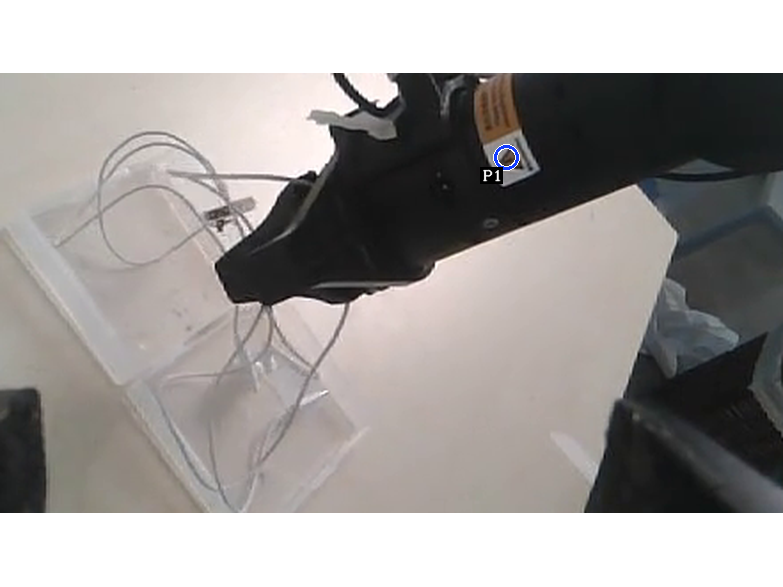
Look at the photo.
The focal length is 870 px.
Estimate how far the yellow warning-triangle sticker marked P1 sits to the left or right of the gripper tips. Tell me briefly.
My estimate is 2.4 inches to the right.
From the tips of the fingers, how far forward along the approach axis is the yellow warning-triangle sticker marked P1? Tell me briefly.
7.4 inches forward.
